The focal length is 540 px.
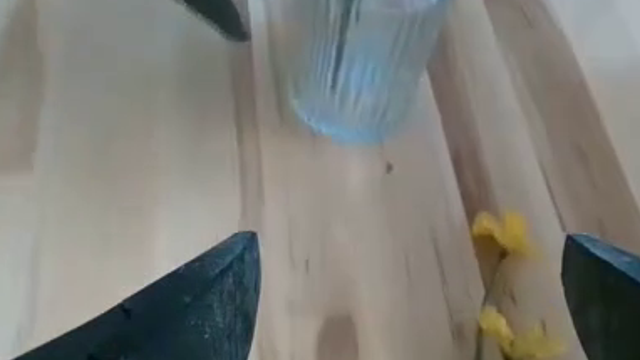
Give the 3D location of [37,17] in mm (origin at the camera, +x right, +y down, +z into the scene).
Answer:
(-138, -80, 274)

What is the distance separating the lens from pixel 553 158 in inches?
10.20

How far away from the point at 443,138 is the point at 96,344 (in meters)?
0.22

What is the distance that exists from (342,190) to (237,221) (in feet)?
0.16

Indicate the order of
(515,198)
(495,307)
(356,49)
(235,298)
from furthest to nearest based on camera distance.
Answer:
(515,198) → (495,307) → (356,49) → (235,298)

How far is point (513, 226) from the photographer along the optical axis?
0.23 metres

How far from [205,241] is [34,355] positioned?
0.545 feet

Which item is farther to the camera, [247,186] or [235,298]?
[247,186]

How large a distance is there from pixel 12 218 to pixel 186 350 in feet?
0.61

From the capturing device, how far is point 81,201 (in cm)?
23.4

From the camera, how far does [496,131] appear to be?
264 mm

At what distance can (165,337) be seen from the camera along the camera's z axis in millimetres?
69

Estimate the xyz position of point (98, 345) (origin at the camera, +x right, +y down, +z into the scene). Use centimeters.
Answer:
(-2.5, 1.9, 6.6)

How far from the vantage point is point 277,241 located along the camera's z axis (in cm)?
23.2

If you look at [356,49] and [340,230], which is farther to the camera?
[340,230]

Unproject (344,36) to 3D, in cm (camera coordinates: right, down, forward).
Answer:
(0.9, -5.3, 19.8)

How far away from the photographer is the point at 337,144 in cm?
25.4

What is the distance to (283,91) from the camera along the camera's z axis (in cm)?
26.6

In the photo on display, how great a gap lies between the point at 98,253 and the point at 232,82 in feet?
0.32

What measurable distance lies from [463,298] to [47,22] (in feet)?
0.77

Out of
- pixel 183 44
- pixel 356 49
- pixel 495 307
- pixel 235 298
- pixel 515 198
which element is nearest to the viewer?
pixel 235 298

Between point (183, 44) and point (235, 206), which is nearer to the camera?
point (235, 206)

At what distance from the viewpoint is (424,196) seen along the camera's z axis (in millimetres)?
245
